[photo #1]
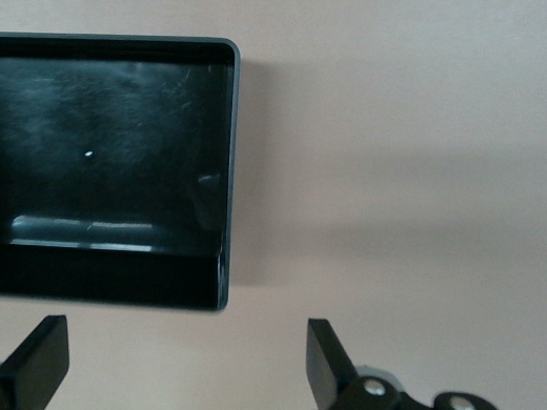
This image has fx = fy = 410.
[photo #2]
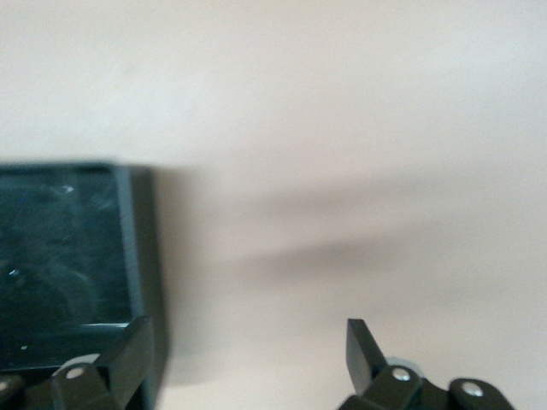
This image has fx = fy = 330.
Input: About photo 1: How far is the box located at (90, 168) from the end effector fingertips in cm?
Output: 31.3
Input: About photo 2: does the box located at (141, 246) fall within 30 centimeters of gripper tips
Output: yes
